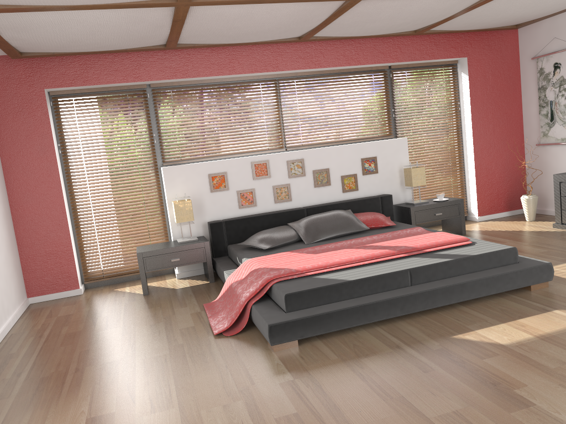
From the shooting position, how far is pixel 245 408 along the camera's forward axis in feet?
7.97

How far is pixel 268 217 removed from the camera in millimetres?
5298

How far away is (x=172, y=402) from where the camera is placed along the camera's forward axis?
257cm

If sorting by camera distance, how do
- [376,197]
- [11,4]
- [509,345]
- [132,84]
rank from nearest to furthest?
[509,345] < [11,4] < [132,84] < [376,197]

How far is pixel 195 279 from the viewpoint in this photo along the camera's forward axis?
16.9ft

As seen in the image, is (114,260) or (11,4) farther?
(114,260)

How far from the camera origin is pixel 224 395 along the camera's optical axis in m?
2.58

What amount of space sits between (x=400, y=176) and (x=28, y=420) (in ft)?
15.1

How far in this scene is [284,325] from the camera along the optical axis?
3.04 meters

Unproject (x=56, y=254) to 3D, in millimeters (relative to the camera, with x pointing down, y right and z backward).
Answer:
(436, -2310, -4990)

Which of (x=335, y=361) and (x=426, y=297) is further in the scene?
(x=426, y=297)

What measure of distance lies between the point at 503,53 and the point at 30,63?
5.54 meters

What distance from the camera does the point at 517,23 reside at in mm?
5808

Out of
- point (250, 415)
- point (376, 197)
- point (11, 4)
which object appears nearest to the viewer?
point (250, 415)

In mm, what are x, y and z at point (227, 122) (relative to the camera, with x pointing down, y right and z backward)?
(-1009, -628, -5542)

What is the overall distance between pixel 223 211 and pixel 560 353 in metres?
3.54

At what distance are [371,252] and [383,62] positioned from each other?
295 cm

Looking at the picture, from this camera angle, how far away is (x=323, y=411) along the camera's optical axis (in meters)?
2.32

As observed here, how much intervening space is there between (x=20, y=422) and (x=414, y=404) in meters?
2.01

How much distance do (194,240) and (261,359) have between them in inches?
87.8

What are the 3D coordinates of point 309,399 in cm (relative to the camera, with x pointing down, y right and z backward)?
(93, 13, -243)

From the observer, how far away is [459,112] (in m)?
6.39

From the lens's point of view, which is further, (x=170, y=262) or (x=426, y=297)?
(x=170, y=262)
